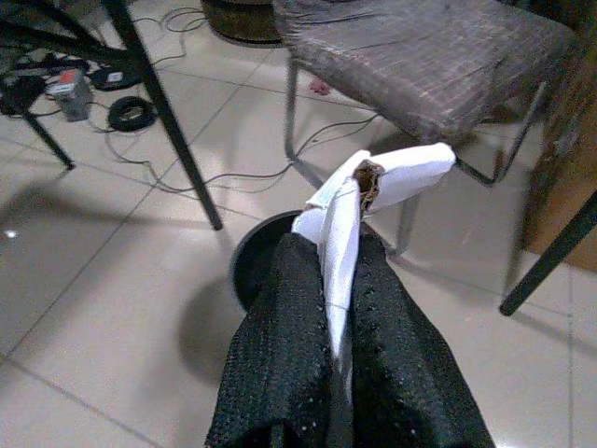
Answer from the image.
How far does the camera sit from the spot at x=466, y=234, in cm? 90.4
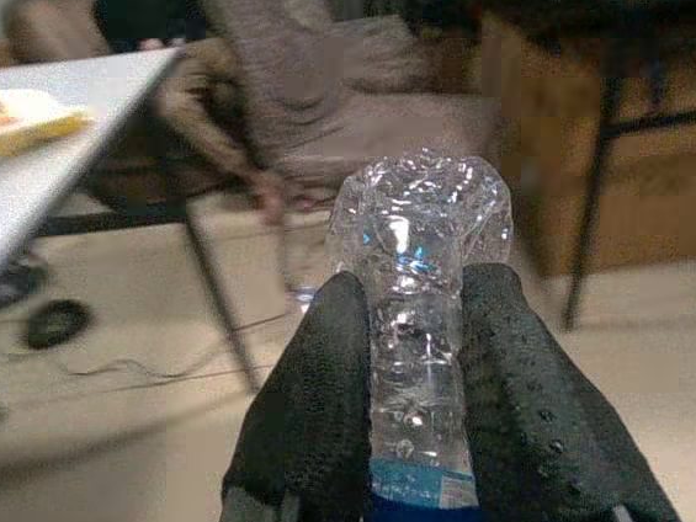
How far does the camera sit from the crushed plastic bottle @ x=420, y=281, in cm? 9.6
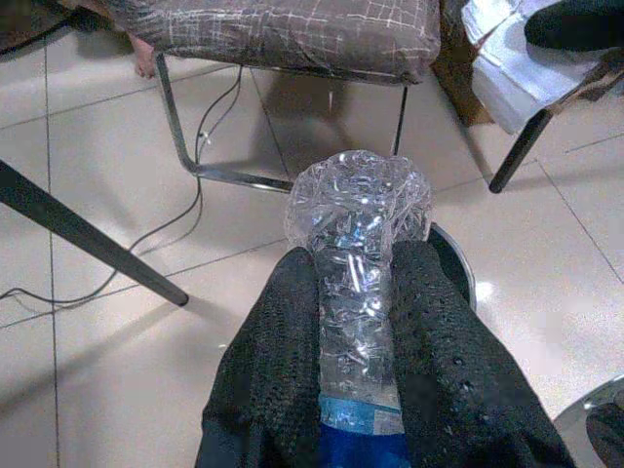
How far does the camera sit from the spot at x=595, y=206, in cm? 83.3
